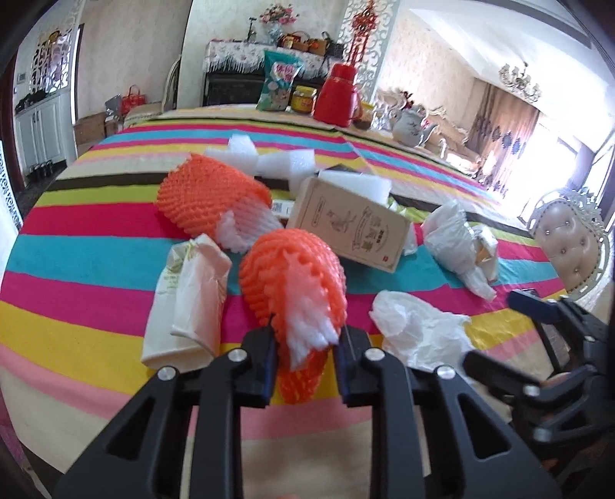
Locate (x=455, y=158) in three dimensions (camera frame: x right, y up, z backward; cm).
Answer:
(268.9, 170.3, -341.1)

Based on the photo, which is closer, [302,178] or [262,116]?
[302,178]

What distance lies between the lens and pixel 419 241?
284 mm

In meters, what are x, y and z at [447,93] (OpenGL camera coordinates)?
(2.794, 3.159, -3.286)

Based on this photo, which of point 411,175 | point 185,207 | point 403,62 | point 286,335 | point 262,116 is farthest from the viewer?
point 403,62

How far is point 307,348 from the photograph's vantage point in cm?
9.4

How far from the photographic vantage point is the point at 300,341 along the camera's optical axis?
0.305 ft

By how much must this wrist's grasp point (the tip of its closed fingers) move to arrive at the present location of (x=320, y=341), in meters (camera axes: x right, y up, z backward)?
(0.006, -0.002, 0.038)

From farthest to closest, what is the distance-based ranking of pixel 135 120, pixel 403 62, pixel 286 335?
pixel 403 62 > pixel 135 120 > pixel 286 335

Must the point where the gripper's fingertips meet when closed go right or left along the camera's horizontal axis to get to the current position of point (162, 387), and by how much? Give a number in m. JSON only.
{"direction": "left", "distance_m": 0.047}

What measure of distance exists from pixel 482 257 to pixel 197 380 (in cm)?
32.8

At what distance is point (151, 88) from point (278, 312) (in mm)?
4202

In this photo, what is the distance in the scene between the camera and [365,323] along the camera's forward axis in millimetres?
184

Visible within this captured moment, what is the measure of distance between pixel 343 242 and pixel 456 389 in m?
0.134

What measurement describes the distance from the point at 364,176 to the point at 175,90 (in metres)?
2.895

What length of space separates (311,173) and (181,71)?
2.613 meters

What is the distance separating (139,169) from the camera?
291mm

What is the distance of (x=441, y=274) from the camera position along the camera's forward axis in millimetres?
241

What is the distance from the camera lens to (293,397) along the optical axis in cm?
10.3

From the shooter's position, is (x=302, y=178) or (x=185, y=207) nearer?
(x=185, y=207)

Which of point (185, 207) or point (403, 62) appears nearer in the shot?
point (185, 207)

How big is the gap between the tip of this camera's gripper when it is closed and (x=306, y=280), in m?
0.040

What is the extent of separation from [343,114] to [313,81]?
2.038 meters

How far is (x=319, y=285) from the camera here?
99 millimetres

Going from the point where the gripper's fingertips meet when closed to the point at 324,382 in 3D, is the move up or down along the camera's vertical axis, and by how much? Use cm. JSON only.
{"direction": "down", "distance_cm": 5.1}

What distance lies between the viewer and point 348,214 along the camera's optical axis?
0.177 m

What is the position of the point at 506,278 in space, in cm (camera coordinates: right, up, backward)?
(33.4, -4.3, -29.0)
